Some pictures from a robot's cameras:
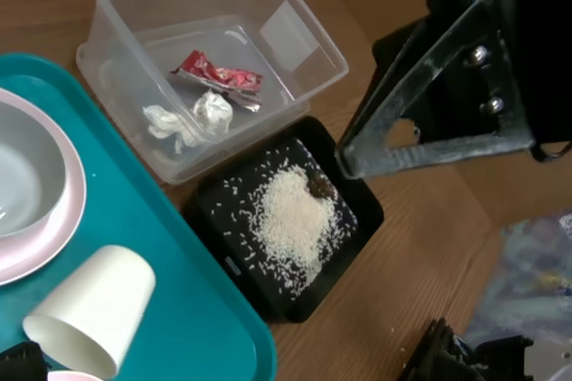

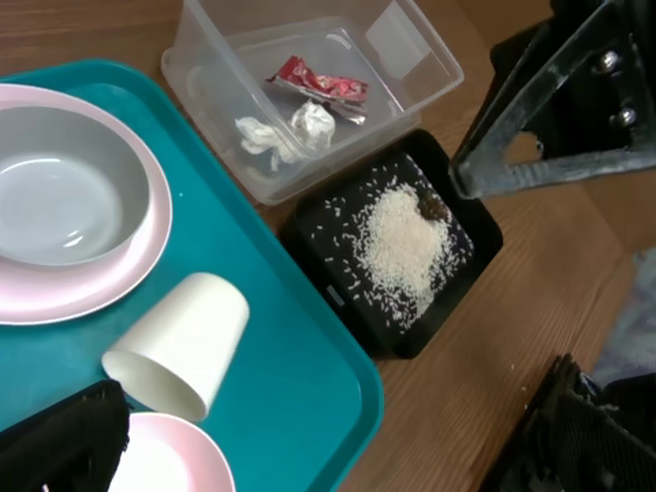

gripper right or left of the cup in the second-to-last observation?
Right
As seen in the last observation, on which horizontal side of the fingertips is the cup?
Left
